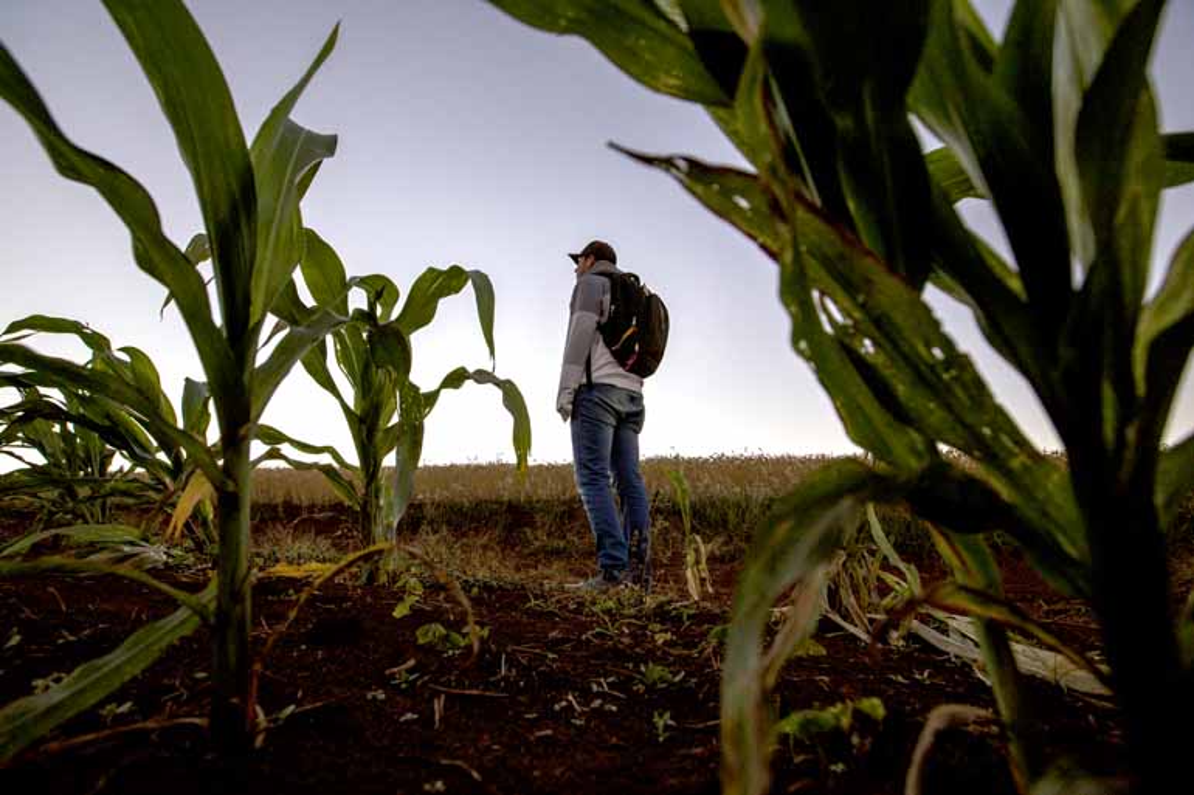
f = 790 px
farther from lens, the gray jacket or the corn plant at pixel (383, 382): gray jacket
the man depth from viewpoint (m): 3.96
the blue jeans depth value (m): 4.22
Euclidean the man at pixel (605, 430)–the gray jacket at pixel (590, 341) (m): 0.45
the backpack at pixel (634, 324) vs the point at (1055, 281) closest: point at (1055, 281)
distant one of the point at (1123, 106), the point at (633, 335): point at (633, 335)
